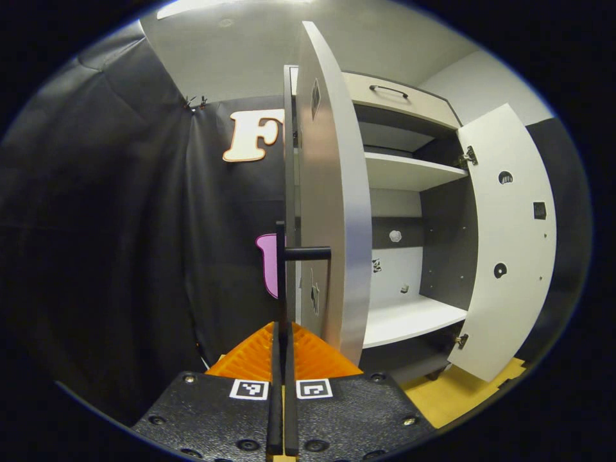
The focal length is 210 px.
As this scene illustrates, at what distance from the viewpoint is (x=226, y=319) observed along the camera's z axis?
72.6cm

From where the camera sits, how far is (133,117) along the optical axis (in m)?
0.313

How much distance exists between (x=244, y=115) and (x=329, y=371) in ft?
3.181

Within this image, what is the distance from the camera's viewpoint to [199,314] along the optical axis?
700mm

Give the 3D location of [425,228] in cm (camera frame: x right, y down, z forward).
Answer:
(43.8, -1.1, 67.7)

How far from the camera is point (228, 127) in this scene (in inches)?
29.40

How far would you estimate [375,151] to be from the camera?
670mm

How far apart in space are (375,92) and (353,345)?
0.557m

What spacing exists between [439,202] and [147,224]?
3.028ft

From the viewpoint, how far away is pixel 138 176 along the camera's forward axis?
40.6 cm

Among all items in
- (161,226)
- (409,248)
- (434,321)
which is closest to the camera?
(434,321)

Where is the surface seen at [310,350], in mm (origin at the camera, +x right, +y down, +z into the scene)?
(3, 76, 98)

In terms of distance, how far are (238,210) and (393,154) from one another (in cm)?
64.1

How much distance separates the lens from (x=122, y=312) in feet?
1.013

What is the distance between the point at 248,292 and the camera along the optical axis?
2.442ft

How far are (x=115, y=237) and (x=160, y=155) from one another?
365 millimetres

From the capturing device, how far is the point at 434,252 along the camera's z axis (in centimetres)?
62.3

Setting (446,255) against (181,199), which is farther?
(181,199)

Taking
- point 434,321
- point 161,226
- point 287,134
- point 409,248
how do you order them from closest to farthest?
1. point 287,134
2. point 434,321
3. point 161,226
4. point 409,248

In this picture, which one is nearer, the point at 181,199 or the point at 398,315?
the point at 398,315

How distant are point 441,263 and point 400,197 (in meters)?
0.299

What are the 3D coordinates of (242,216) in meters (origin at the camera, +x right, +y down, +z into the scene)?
(-0.246, -0.062, 0.741)

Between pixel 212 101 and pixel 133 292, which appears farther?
pixel 212 101
